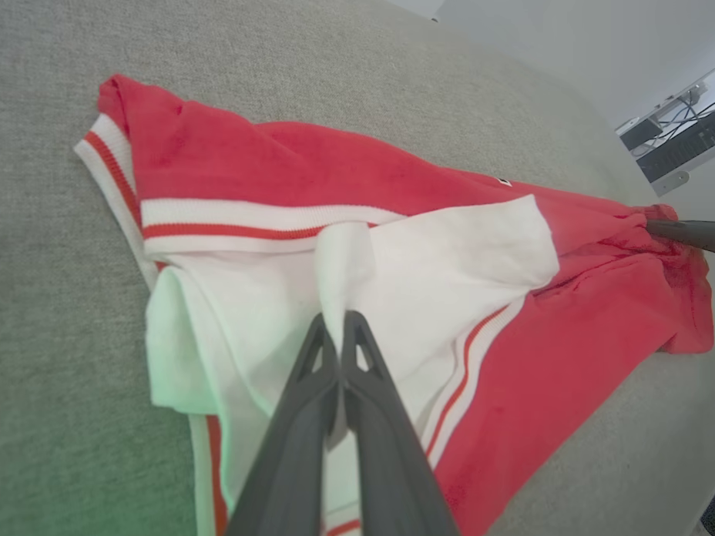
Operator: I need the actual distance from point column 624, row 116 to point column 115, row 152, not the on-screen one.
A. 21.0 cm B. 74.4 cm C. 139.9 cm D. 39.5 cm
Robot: C. 139.9 cm
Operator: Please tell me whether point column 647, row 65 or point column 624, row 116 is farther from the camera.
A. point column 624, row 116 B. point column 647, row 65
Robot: A. point column 624, row 116
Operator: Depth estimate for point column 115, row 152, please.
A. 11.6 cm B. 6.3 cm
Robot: A. 11.6 cm
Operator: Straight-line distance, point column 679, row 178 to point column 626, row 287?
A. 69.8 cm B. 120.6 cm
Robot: B. 120.6 cm
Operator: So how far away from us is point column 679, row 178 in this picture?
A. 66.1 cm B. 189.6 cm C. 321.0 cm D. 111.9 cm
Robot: D. 111.9 cm
